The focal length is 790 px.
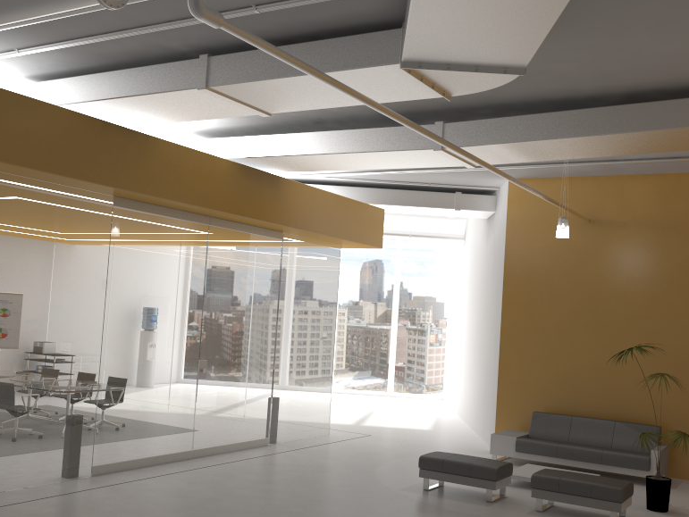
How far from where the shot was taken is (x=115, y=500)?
811cm

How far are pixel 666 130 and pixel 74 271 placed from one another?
646cm

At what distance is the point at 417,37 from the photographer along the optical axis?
585 cm

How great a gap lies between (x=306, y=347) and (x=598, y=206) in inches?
203

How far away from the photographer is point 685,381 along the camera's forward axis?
37.7ft

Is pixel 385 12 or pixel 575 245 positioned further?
pixel 575 245

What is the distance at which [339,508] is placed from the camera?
8.36 m

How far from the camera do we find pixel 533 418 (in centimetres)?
1218

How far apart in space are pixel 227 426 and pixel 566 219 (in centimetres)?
550

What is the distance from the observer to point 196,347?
10.7 meters

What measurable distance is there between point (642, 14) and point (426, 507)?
17.8 feet

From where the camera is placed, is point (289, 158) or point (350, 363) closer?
point (289, 158)

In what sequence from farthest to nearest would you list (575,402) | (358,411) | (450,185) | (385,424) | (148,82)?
(358,411) > (385,424) > (450,185) > (575,402) > (148,82)

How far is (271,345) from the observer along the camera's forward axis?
39.7 ft

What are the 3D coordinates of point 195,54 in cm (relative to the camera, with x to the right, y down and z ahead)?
(-146, -200, 783)

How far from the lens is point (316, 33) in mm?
7012

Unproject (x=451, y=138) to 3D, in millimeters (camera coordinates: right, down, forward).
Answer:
(1213, -1352, 8982)

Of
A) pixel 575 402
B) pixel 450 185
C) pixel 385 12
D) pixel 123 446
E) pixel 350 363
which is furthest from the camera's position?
pixel 350 363

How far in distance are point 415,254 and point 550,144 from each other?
12.7 meters

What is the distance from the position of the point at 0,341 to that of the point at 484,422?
8622mm

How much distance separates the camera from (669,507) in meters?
9.42

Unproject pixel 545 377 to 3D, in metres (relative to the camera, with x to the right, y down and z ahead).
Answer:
(3.20, 1.89, 12.55)

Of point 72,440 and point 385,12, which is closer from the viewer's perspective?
point 385,12
